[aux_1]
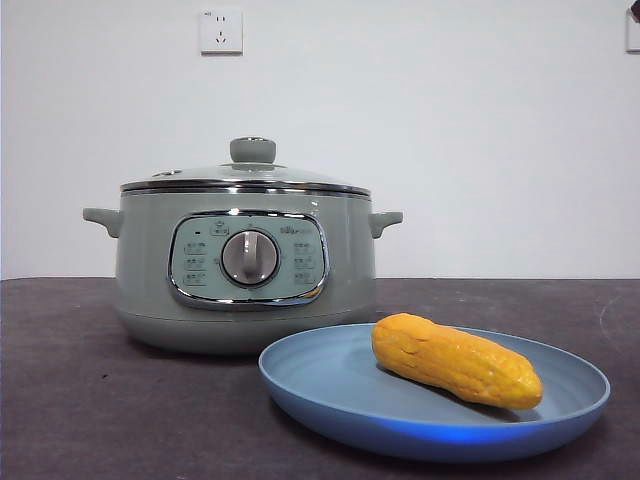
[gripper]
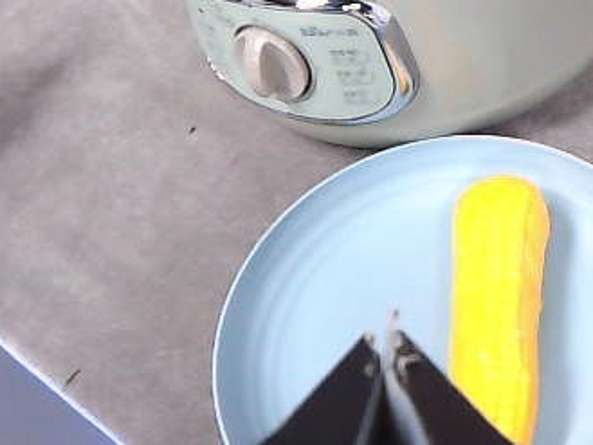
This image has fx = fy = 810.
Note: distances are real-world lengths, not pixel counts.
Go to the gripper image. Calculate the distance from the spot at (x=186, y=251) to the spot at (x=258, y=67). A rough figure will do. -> Straight line: 12 cm.
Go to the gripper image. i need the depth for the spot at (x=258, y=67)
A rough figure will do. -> 36 cm or so.
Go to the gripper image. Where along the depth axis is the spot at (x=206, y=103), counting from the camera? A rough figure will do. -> That's 50 cm.
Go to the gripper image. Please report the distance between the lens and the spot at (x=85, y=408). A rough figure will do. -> Around 40 cm.
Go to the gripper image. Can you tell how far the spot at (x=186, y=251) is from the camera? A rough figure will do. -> Maybe 43 cm.
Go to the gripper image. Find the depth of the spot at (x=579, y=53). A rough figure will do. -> That's 37 cm.
